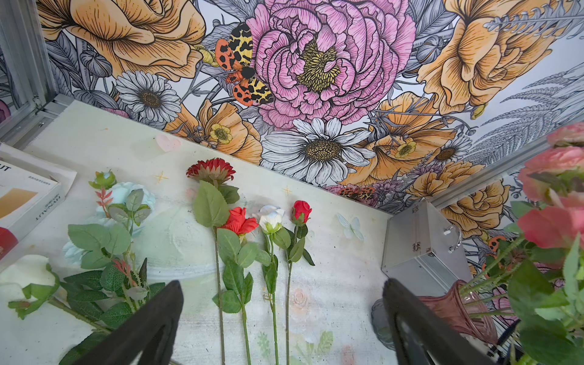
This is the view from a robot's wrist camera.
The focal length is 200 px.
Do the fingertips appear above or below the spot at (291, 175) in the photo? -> below
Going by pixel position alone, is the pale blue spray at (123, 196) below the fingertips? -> no
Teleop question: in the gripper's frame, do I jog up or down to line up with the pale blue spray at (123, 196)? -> down
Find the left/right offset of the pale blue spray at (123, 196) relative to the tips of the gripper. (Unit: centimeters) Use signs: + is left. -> +25.6
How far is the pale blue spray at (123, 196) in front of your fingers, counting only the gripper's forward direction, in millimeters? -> 213
